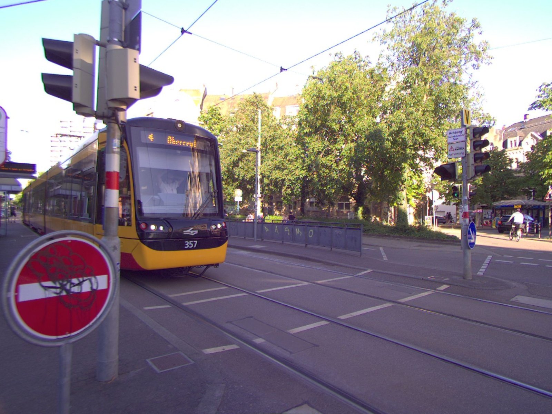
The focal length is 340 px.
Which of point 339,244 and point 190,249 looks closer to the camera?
point 190,249

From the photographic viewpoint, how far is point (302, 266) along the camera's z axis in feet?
28.6

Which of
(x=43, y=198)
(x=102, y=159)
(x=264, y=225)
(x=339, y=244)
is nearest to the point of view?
(x=102, y=159)

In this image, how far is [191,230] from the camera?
276 inches

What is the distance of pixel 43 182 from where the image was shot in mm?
16473

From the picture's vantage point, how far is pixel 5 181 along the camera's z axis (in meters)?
17.2

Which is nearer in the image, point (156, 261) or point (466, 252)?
point (156, 261)

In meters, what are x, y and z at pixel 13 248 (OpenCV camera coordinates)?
(-7.57, 1.15, 9.83)

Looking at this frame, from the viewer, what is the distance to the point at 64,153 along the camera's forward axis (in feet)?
38.0

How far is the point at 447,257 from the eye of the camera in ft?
35.1

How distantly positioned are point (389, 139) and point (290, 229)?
8.63m

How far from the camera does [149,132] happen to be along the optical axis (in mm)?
7042

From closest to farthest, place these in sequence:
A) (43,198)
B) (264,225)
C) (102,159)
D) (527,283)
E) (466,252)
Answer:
(102,159) → (527,283) → (466,252) → (264,225) → (43,198)

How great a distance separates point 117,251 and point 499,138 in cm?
7219

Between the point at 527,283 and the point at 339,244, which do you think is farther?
the point at 339,244

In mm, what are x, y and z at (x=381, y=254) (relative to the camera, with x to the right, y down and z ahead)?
(3468, 1507, 11121)

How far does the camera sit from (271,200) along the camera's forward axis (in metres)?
54.4

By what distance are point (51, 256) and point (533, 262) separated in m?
13.5

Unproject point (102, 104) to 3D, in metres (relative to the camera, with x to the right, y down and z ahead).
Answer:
(-1.25, -0.71, 2.46)

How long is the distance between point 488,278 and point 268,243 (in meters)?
7.14

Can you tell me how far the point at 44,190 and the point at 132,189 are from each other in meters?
13.1

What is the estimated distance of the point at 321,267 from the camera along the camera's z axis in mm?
8640

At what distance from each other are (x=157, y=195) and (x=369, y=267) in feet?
17.2
